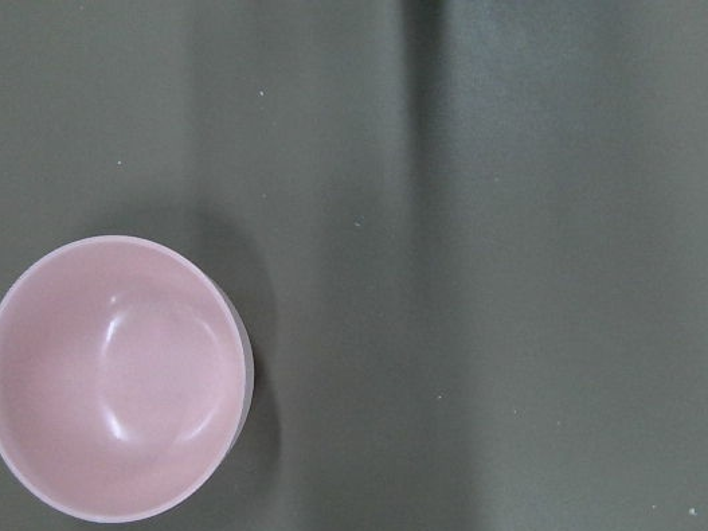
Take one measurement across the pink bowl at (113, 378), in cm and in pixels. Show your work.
Physical span ≈ 13.6 cm
Edge pixels: (16, 280), (210, 475)
Apparent span = √((210 - 16)² + (475 - 280)²) = 275 px
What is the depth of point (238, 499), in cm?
34.3
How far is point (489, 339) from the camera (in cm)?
32.6
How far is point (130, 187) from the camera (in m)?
0.36
